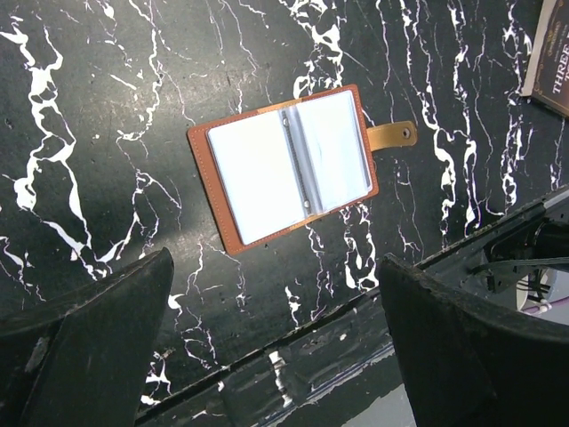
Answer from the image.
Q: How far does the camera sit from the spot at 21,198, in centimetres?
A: ~22.0 centimetres.
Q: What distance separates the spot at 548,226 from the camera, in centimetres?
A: ~44.1 centimetres.
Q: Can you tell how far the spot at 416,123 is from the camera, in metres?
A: ~0.351 metres.
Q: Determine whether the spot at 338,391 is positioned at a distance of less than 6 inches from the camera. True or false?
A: False.
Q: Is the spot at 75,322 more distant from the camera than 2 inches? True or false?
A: True.
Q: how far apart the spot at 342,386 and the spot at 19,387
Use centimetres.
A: ~34.5 centimetres.
